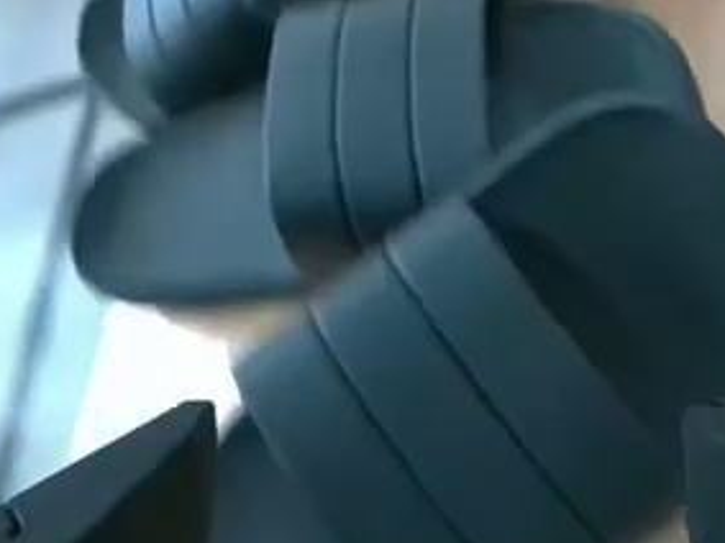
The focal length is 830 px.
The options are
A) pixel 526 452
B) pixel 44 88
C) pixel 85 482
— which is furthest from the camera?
pixel 44 88

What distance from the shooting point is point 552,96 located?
0.791 feet

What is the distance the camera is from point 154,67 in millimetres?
344

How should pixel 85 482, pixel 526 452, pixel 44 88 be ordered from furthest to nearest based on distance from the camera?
pixel 44 88
pixel 526 452
pixel 85 482

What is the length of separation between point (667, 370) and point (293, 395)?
8.8cm

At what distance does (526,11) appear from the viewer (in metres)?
0.26

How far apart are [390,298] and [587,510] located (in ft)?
0.20

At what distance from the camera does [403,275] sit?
0.17 metres

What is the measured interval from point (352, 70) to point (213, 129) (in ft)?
0.37

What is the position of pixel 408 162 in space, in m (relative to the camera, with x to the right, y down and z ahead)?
(0.013, -0.030, 0.228)

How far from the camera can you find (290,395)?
0.17 m

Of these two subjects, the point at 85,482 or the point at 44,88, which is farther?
the point at 44,88

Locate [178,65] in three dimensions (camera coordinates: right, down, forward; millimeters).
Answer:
(-74, -82, 338)

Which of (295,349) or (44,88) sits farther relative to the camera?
(44,88)

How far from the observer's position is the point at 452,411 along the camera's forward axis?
0.556ft

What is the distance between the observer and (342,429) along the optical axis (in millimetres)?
173

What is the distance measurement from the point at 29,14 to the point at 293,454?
2.50m

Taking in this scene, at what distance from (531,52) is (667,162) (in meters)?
0.08

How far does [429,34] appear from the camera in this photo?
238mm

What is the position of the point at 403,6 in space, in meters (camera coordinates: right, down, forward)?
(0.012, -0.078, 0.246)

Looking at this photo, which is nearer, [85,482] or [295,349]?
[85,482]

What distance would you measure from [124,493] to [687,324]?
0.496 feet

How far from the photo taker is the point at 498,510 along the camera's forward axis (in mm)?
170
